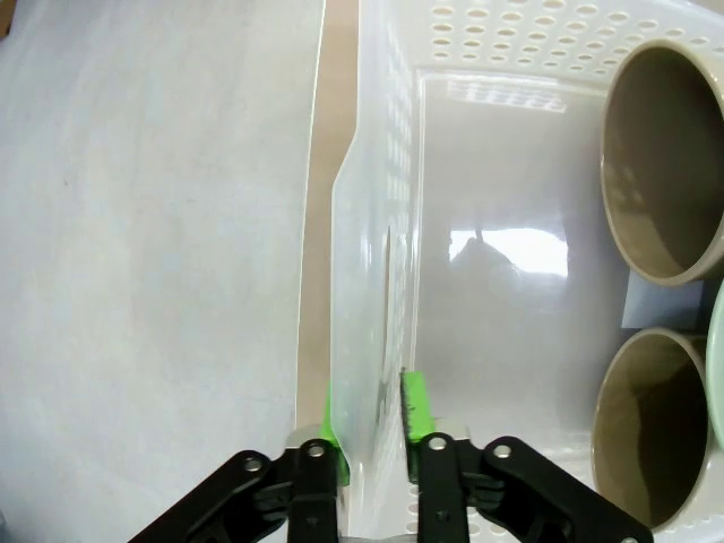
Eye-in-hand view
### Please determine whether the surface at 29,393 is closer to the camera than the surface at 157,322. (yes/no)
no

### Give me the depth of the surface at 291,36. Answer in a sentence.
The surface at 291,36 is at a depth of 88.2 cm.

### At what distance from the camera does the surface at 476,186 appear? Answer in a sentence.
The surface at 476,186 sits 16.5 cm from the camera.

### please estimate depth for the surface at 657,523
Answer in a sentence.
The surface at 657,523 is at a depth of 11.0 cm.

### Could you estimate how far the surface at 10,344 is from the camera? Answer in a sentence.
The distance between the lens and the surface at 10,344 is 127.2 cm.

